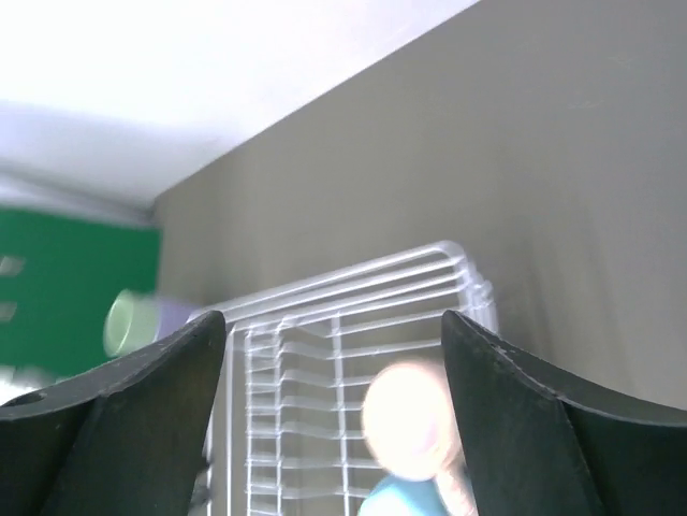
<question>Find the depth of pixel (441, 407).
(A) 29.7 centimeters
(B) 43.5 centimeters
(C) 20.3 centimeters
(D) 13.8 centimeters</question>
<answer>A</answer>
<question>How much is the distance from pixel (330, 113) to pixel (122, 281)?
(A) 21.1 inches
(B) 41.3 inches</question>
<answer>A</answer>
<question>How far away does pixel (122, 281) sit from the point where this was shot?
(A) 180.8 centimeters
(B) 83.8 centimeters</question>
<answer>B</answer>
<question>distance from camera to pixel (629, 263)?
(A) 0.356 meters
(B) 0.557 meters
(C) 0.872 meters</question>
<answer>A</answer>
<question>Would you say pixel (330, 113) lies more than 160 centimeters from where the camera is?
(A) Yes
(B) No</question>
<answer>B</answer>
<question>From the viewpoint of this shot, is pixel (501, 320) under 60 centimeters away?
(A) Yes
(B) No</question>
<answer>A</answer>
